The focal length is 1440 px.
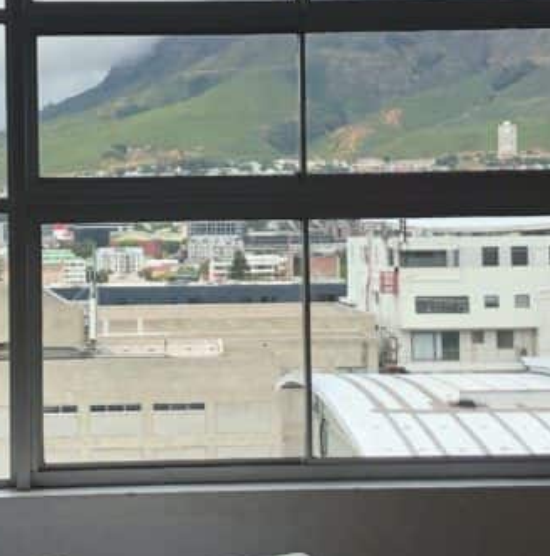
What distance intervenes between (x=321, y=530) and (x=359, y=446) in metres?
0.37

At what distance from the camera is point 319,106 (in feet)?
17.9

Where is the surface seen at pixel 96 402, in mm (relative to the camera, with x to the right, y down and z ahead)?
(-672, 469, 5428)

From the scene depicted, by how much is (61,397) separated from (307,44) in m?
1.63

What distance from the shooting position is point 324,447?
18.1ft

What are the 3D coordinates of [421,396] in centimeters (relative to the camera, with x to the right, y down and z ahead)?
(55, 45, 554)

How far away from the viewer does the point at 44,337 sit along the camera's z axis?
539 cm

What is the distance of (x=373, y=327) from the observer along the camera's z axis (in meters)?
5.49

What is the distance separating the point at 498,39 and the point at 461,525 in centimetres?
183

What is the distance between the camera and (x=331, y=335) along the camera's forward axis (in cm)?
548

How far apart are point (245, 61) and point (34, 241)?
3.45ft

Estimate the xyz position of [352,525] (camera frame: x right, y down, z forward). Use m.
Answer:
(0.28, 0.90, 5.35)

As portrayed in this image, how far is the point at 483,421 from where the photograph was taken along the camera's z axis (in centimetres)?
557

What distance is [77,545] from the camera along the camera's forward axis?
5258 millimetres

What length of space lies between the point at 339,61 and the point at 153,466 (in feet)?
5.52

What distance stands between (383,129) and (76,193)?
1185 mm

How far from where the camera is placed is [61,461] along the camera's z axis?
5415 millimetres

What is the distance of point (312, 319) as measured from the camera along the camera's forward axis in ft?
17.9
